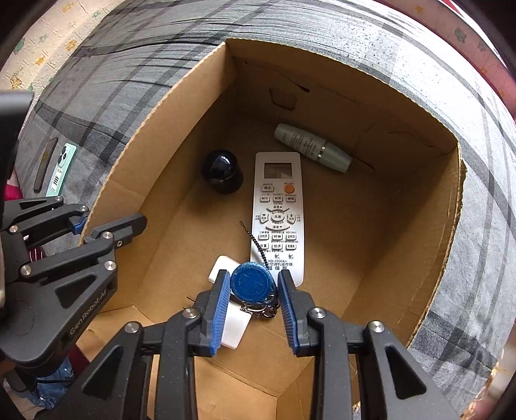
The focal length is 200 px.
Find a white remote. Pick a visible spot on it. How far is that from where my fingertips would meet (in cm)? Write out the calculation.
Where the fingertips would meet: pixel (256, 278), depth ≈ 12.9 cm
White remote: pixel (278, 226), depth ≈ 17.6 cm
Forward = object depth - fingertip depth = 17.6 - 12.9 = 4.7 cm
Right of the fingertips ≈ 2.0 cm
Down from the fingertips ≈ -3.4 cm
Straight-line distance = √(forward² + right² + down²) = √(4.7² + 2.0² + (-3.4)²) = 6.1 cm
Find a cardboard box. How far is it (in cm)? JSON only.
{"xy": [380, 223], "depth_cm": 18.5}
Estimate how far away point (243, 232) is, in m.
0.20
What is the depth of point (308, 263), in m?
0.19
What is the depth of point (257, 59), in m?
0.13
